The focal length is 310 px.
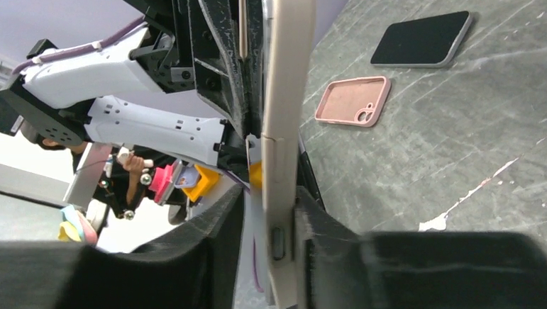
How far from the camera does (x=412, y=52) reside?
1.313 ft

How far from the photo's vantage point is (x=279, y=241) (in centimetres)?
11.6

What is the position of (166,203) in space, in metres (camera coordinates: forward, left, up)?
(1.513, 0.522, -0.237)

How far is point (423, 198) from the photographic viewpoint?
1.042ft

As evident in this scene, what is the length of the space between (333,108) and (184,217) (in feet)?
4.741

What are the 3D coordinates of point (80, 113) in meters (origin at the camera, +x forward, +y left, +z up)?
(0.439, 0.273, 0.058)

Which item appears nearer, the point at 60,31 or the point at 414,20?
the point at 414,20

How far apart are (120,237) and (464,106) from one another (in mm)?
3048

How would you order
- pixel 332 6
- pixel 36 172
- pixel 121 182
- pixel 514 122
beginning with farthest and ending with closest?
pixel 36 172 → pixel 121 182 → pixel 332 6 → pixel 514 122

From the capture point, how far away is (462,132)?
0.307 metres

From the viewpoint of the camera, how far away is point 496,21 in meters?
0.320

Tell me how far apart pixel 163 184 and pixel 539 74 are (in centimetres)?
142.6

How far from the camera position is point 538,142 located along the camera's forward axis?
24.6 cm

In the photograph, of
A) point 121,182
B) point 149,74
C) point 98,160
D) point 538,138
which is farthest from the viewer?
point 121,182

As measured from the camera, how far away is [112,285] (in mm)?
39

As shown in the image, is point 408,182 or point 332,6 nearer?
point 408,182

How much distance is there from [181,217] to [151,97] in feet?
3.829

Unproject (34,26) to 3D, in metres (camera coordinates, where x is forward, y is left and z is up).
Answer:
(0.662, 0.511, 0.274)

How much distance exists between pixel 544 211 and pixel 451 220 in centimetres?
7.2

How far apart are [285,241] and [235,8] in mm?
123

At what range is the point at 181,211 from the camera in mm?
1738

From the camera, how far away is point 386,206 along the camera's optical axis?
1.166ft

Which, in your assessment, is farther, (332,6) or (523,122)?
(332,6)
